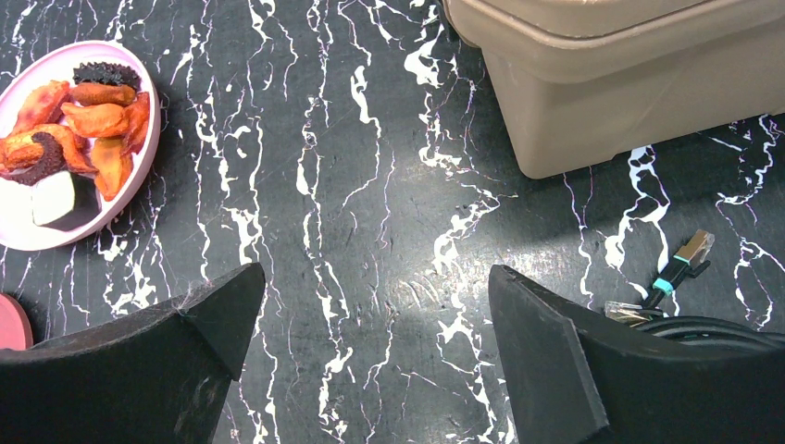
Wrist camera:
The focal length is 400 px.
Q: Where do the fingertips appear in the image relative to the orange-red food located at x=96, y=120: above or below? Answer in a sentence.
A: In the image, the fingertips are below the orange-red food located at x=96, y=120.
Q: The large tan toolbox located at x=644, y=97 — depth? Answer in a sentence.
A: The depth of the large tan toolbox located at x=644, y=97 is 17.7 cm.
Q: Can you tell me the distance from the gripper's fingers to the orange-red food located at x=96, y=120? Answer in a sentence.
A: From the fingertips, the distance to the orange-red food located at x=96, y=120 comes to 33.2 cm.
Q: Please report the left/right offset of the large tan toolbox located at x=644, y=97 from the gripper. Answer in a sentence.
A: The sideways correction needed to align the end effector with the large tan toolbox located at x=644, y=97 is 12.1 cm right.
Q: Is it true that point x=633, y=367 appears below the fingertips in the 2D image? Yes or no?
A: Yes.
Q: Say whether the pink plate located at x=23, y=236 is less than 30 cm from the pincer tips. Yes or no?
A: no
